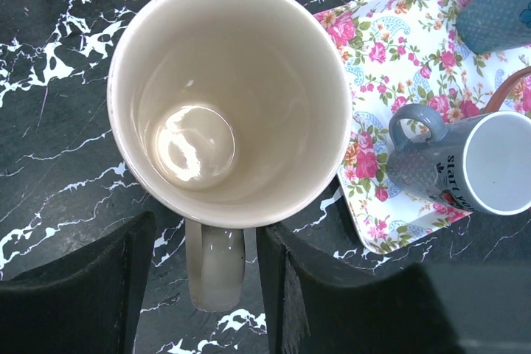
Sideways move to line up with the large beige cup at (229,94), please.
Right: 13mm
i need the depth for the floral tray at (411,64)
[1] 1358mm
[2] 297mm
[3] 818mm
[4] 493mm
2
Do we move right or left to line up with the floral tray at (411,64)?
[1] left
[2] right
2
How much more must the gripper move forward for its fingers to be level with the large beige cup at (229,94)?
[1] 58mm
[2] 31mm
1
